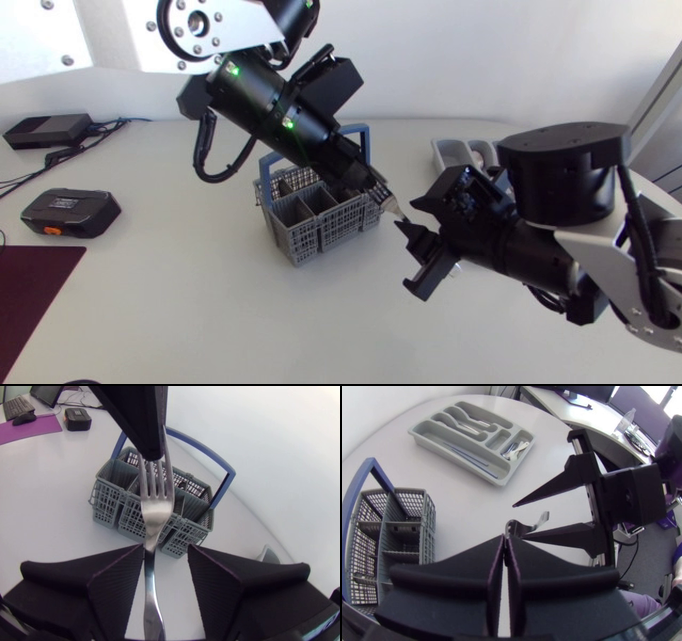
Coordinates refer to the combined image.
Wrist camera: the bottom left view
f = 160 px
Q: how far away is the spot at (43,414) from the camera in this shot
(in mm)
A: roughly 486 millimeters
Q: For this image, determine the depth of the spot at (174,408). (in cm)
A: roughly 74.4 centimeters
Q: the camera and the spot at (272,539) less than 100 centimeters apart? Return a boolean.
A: true
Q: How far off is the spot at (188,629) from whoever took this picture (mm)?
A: roughly 248 millimeters
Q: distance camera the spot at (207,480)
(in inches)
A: roughly 26.3 inches
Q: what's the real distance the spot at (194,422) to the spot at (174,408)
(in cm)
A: roughly 15.3 centimeters
